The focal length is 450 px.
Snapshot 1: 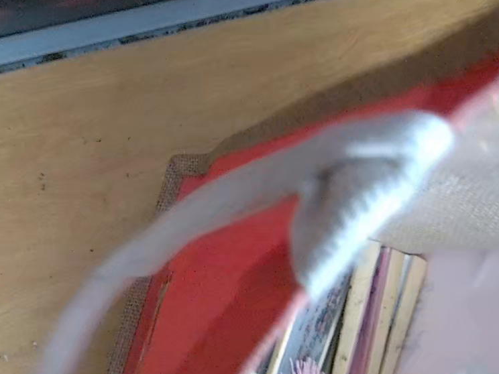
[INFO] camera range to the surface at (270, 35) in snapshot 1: 40.1 cm
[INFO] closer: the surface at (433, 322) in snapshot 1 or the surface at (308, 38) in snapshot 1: the surface at (433, 322) in snapshot 1
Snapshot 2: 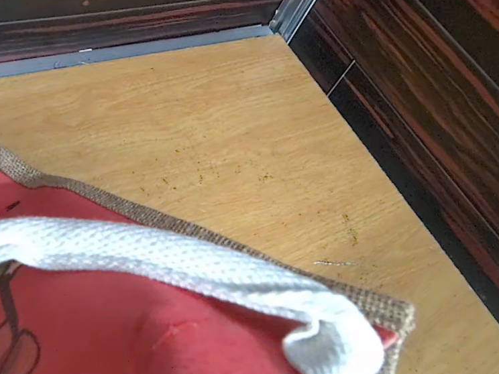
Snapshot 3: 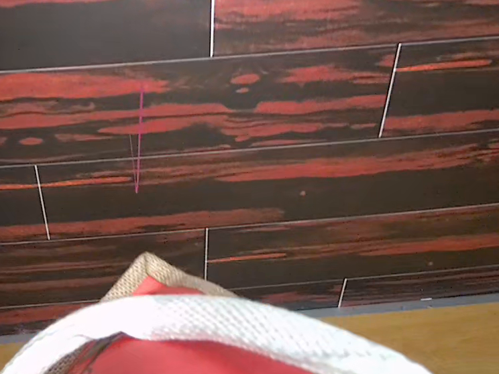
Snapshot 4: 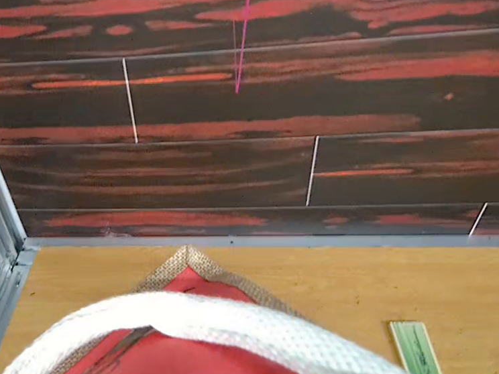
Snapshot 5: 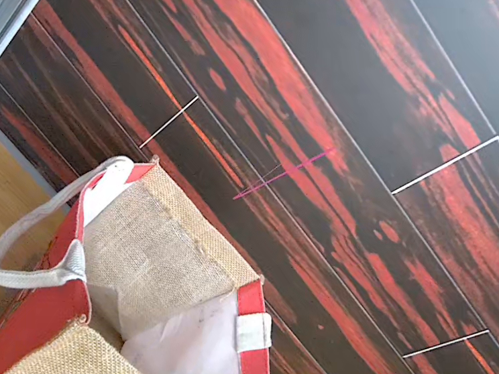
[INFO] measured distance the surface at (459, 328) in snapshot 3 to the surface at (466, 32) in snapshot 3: 38.4 cm
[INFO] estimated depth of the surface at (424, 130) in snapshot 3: 66.9 cm
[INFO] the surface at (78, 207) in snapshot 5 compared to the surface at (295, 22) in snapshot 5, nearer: the surface at (78, 207) in snapshot 5
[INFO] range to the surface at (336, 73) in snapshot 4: 53.6 cm
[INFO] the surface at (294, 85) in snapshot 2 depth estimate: 70.6 cm
